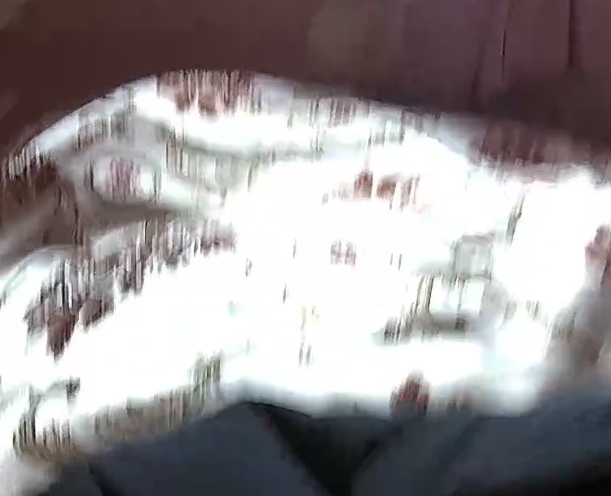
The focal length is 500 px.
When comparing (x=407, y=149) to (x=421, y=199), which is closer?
(x=421, y=199)

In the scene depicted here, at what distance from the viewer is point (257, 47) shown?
38.89 inches

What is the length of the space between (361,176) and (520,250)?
25.0 centimetres

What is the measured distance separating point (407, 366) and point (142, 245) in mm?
249

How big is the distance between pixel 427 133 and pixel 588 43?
20.52 inches

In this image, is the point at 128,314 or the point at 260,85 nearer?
the point at 128,314

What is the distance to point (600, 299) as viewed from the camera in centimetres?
35.2

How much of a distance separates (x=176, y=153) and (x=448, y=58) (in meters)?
0.572

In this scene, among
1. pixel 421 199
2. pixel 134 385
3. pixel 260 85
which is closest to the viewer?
pixel 134 385

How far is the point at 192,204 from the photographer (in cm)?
54.8

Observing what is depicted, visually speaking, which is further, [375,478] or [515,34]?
[515,34]

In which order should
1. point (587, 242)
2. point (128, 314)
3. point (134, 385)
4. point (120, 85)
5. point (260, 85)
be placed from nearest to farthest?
point (134, 385), point (128, 314), point (587, 242), point (260, 85), point (120, 85)

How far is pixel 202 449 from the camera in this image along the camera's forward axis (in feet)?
0.633

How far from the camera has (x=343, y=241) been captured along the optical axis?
1.327 ft

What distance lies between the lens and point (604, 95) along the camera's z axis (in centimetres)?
97.6

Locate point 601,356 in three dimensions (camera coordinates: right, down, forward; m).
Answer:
(0.211, 0.070, 0.309)

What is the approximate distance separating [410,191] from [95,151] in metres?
0.372

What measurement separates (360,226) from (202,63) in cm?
73.7

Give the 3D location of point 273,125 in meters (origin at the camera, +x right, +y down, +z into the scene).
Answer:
(-0.048, -0.168, 0.672)

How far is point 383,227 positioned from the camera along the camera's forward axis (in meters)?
0.427

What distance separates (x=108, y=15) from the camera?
37.02 inches

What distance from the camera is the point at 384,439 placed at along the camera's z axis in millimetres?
203

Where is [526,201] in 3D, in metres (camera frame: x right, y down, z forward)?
(0.209, -0.052, 0.455)
